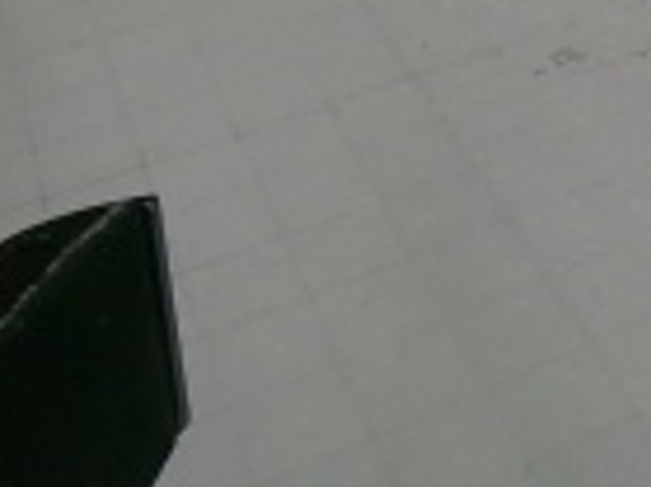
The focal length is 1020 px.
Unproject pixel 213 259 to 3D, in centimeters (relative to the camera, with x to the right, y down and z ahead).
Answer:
(-2.4, 0.3, 24.2)

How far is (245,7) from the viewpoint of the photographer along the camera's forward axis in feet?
1.01

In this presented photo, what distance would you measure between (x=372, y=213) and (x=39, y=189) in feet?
0.27

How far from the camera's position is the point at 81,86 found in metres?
0.29

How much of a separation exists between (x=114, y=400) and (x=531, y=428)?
0.12 m

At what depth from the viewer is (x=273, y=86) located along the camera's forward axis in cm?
28.2

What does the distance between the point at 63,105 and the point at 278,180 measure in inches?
2.76

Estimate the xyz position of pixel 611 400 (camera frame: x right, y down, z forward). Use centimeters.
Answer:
(5.6, 3.1, 19.7)

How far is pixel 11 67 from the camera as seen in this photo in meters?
0.30

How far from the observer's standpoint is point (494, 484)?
191 millimetres

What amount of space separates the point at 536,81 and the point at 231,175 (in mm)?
82

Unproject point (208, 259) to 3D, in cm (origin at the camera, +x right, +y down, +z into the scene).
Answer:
(-2.5, 0.3, 24.2)

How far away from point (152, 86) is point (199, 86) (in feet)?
0.04

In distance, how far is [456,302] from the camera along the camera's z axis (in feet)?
0.72

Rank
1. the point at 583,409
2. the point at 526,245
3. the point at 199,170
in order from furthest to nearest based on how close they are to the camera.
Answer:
1. the point at 199,170
2. the point at 526,245
3. the point at 583,409

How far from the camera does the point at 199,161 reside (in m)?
0.27

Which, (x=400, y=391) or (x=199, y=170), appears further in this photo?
(x=199, y=170)

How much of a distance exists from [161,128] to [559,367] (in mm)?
127

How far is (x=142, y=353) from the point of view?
9.3 cm

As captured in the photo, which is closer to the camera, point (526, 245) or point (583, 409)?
point (583, 409)

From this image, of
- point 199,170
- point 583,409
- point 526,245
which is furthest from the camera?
point 199,170

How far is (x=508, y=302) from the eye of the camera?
21.8 cm
